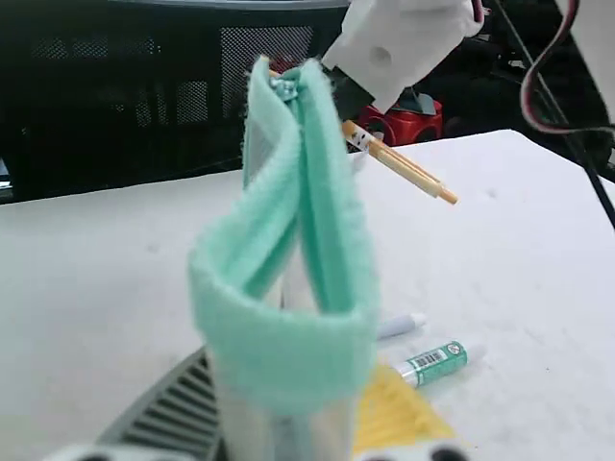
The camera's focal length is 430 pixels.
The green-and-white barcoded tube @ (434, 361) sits 31.2cm from the camera.
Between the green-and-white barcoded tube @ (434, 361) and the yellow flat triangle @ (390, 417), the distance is 18.9cm.
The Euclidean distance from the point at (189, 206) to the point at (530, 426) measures 37.2cm.
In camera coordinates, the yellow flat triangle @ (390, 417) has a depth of 13.8cm.
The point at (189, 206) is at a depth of 47.9cm.
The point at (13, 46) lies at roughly 44.7cm from the camera.
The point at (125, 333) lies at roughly 33.2cm from the camera.
